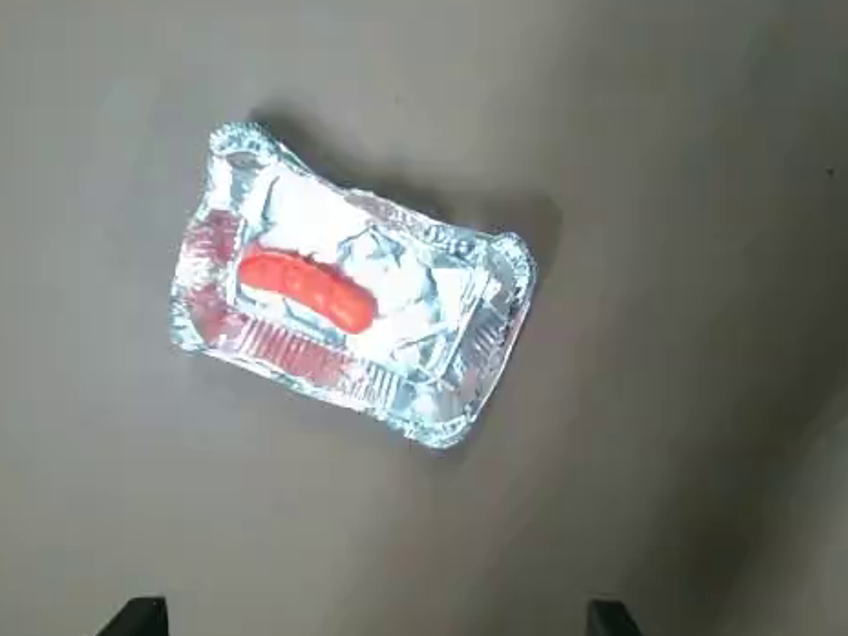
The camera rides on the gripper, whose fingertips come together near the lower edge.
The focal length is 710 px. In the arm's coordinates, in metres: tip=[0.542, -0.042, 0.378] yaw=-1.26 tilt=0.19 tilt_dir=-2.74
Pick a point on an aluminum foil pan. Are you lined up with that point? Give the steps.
Aluminum foil pan: pixel (377, 307)
Spot straight below the gripper: (406, 293)
Gap right in the image ≈ -0.022 m
Gap up in the image ≈ -0.011 m
Image right, in the arm's axes = (cos(yaw), sin(yaw)) = (cos(-1.26), sin(-1.26)) = (0.306, -0.952)
Image up, in the arm's axes = (-sin(yaw), cos(yaw)) = (0.952, 0.306)
Move = gap right * image right + gap up * image up = -0.022 * (0.306, -0.952) + (-0.011) * (0.952, 0.306) = (-0.017, 0.018) m
Goal = tip + move = (0.542, -0.042) + (-0.017, 0.018) = (0.525, -0.024) m
Distance to move = sqrt((-0.017)^2 + 0.018^2) = 0.025 m
Lined up (within 0.02 m)? 0.025 >= 0.02, so no
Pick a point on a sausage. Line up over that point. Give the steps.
Sausage: pixel (280, 271)
Spot straight below the gripper: (406, 293)
Gap right in the image ≈ -0.088 m
Gap up in the image ≈ 0.018 m
Image right, in the arm's axes = (cos(yaw), sin(yaw)) = (cos(-1.26), sin(-1.26)) = (0.306, -0.952)
Image up, in the arm's axes = (-sin(yaw), cos(yaw)) = (0.952, 0.306)
Move = gap right * image right + gap up * image up = -0.088 * (0.306, -0.952) + 0.018 * (0.952, 0.306) = (-0.010, 0.089) m
Goal = tip + move = (0.542, -0.042) + (-0.010, 0.089) = (0.532, 0.047) m
Distance to move = sqrt((-0.010)^2 + 0.089^2) = 0.090 m
Lined up before the move (within 0.02 m)? 0.090 >= 0.02, so no
